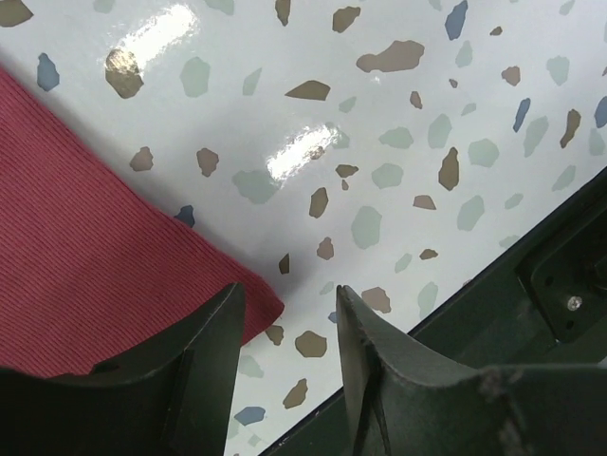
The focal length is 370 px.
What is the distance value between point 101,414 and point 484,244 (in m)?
0.197

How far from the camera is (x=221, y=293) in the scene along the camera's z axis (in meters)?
0.130

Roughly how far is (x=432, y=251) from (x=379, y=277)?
0.032 meters

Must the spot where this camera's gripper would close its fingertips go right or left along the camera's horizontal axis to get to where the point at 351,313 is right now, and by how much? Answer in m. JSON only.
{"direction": "right", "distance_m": 0.020}

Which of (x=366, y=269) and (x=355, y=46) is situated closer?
(x=355, y=46)

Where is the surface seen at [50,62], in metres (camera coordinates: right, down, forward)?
(-0.089, -0.058, 0.125)

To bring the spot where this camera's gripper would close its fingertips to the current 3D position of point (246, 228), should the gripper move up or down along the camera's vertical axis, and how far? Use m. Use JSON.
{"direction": "up", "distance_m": 0.026}

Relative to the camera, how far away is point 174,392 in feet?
0.223

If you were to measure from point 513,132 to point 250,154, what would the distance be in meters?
0.132

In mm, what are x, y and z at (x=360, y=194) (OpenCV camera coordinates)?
(24, -17, 172)

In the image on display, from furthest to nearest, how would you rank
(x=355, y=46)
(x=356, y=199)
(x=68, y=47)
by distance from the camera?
(x=356, y=199) > (x=355, y=46) > (x=68, y=47)

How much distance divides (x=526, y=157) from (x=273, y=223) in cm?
13.7

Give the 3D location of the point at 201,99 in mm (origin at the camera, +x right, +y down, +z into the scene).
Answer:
(-42, -51, 142)

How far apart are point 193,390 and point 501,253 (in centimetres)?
18.4

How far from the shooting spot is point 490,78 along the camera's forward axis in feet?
0.565

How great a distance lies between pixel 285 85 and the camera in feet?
0.487

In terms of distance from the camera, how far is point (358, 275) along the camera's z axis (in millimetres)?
185

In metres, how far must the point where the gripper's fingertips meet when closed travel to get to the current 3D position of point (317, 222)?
0.038

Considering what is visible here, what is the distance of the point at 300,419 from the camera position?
20.2 centimetres

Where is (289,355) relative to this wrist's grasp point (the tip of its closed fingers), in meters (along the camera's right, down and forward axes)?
(-0.002, 0.039, 0.040)

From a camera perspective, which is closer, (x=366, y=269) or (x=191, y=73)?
(x=191, y=73)

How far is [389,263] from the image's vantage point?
0.188m

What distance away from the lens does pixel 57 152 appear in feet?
0.429

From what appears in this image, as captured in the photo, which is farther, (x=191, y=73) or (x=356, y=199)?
(x=356, y=199)

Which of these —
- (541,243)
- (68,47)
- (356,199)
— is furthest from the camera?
(541,243)

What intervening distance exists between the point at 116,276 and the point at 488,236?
0.183 meters

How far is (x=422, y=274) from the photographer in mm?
195
